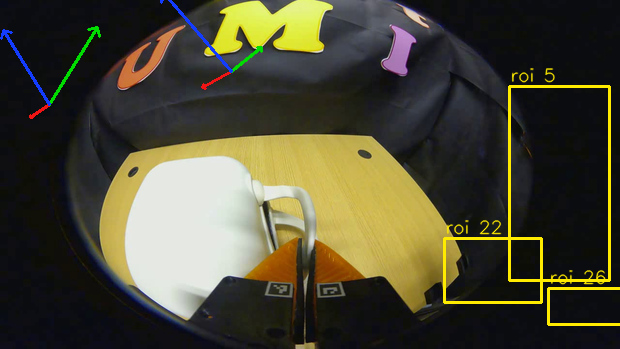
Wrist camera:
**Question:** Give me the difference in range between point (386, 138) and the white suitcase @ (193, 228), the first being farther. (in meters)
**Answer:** Point (386, 138) sits deeper in the scene than the white suitcase @ (193, 228), by 0.511 m.

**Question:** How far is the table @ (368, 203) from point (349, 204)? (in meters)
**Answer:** From the table @ (368, 203) to point (349, 204) it is 0.054 m.

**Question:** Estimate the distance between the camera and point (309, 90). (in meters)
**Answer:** Point (309, 90) sits 0.388 m from the camera.

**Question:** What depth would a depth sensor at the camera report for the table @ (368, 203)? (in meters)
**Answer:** The table @ (368, 203) has a depth from the camera of 0.368 m.

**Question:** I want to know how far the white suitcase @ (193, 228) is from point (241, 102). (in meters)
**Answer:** The estimated distance from point (241, 102) to the white suitcase @ (193, 228) is 0.393 m.

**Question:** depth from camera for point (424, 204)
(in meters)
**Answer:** From the viewpoint of this photo, point (424, 204) is 0.392 m away.

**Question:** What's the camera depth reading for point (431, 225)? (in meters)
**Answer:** Judging by eye, point (431, 225) is 0.335 m from the camera.

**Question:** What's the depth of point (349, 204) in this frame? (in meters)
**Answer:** The camera's distance to point (349, 204) comes out to 0.360 m.

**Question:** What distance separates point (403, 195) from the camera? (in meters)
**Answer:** The camera's distance to point (403, 195) comes out to 0.409 m.

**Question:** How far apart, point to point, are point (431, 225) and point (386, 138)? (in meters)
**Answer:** The vector from point (431, 225) to point (386, 138) has a length of 0.466 m.

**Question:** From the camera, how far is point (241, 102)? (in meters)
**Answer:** Point (241, 102) appears at a camera distance of 0.357 m.

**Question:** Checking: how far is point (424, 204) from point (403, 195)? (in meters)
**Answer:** As the crow flies, point (424, 204) to point (403, 195) is 0.092 m.

